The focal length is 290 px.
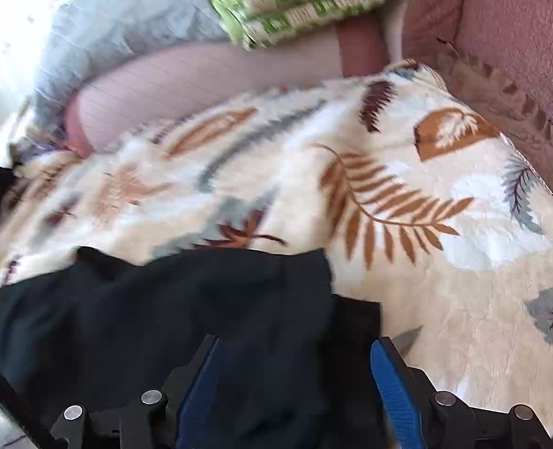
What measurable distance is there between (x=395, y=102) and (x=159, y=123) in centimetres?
46.9

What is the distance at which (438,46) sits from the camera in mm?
455

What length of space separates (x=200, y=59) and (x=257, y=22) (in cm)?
16.6

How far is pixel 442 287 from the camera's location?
191 millimetres

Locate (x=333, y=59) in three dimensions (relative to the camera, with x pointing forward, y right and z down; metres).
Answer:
(0.536, 0.113, -0.358)

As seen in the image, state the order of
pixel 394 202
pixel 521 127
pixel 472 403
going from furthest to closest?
pixel 521 127, pixel 394 202, pixel 472 403

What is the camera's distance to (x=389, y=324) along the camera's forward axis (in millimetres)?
184

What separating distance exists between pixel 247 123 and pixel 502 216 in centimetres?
37.9

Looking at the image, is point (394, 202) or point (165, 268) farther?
point (394, 202)

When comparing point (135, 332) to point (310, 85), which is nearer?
point (135, 332)

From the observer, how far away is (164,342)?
0.181m

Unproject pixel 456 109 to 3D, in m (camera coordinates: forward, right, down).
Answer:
(0.346, 0.262, -0.184)

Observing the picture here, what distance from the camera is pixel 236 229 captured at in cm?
28.4

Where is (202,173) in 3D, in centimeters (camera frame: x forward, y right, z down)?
(37.5, -9.9, -7.0)

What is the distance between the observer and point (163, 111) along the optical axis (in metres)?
0.609

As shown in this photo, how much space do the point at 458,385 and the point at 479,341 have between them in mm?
37

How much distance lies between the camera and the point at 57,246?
372 millimetres

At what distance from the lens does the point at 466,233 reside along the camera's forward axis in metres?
0.218

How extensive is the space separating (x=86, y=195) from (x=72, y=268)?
22.2cm

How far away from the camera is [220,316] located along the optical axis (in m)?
0.186

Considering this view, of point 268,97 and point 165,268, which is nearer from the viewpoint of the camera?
point 165,268

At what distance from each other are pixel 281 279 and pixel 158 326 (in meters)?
0.098

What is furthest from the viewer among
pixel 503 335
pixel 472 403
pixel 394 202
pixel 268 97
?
pixel 268 97
